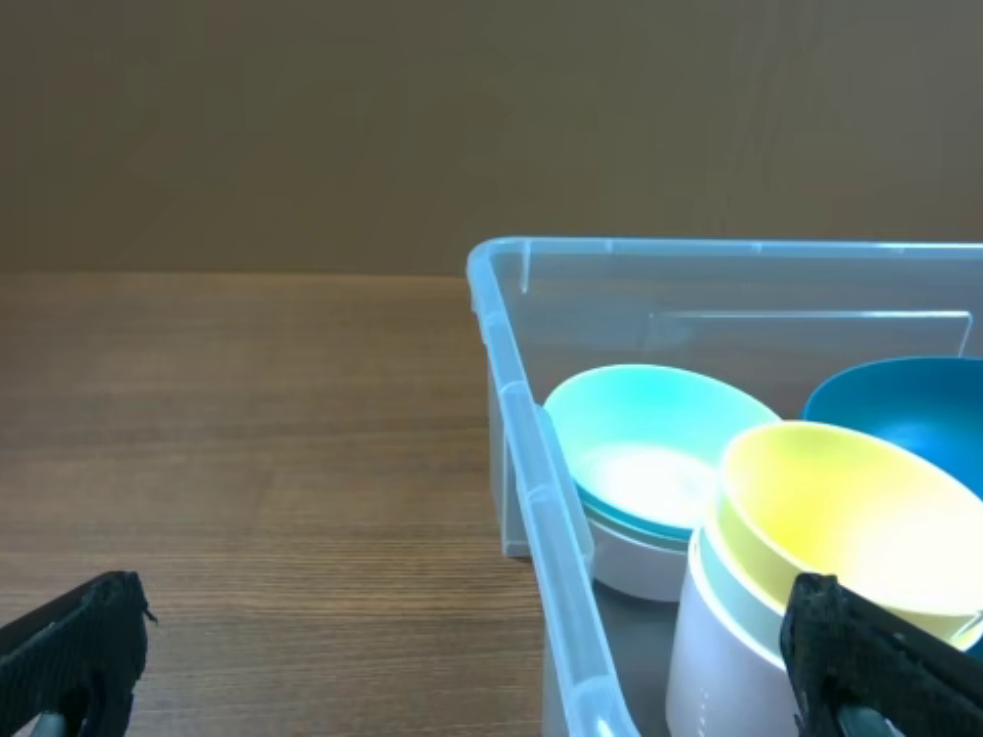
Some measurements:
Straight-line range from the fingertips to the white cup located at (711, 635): 12.9 cm.
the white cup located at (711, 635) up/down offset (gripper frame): Down by 8.2 cm.
